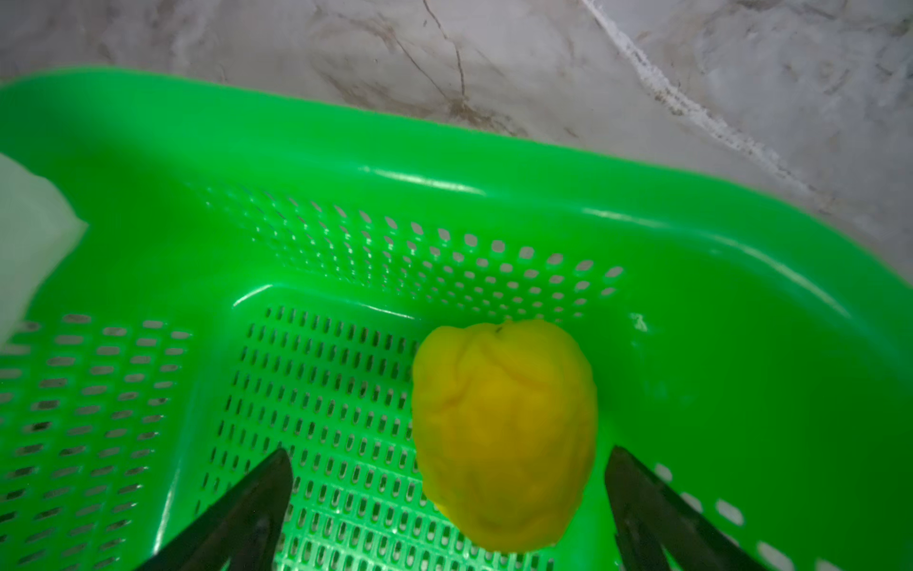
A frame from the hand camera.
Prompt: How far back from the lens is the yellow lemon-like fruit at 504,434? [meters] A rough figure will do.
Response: 0.09 m, roughly.

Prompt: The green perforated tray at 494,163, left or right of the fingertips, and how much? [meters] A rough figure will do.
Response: For the green perforated tray at 494,163: 0.01 m right.

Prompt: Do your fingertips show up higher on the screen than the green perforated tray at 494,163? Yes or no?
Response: No.

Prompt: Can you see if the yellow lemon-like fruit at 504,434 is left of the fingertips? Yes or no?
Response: No

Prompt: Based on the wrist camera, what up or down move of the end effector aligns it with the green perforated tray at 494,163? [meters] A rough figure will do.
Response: 0.08 m up in the wrist view.

